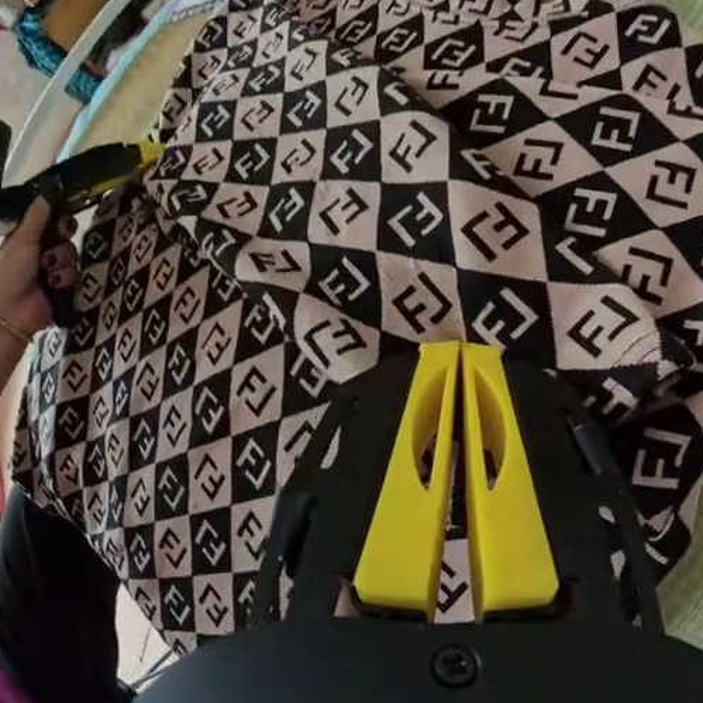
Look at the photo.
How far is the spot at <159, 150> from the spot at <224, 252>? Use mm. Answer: 154
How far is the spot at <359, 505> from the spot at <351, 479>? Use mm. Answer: 6
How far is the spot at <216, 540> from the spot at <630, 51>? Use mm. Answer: 398
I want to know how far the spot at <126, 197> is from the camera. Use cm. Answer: 36.8
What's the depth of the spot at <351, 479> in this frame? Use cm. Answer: 7.9
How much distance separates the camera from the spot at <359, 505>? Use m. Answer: 0.074
